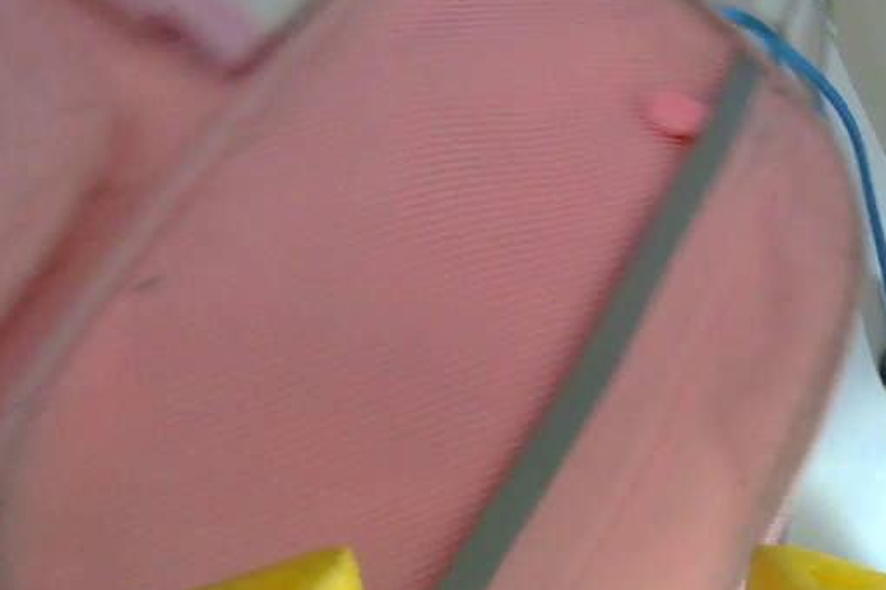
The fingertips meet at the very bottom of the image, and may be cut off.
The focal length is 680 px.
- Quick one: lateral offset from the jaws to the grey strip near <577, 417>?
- right: 0.6 cm
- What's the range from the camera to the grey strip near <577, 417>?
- 16.3 cm
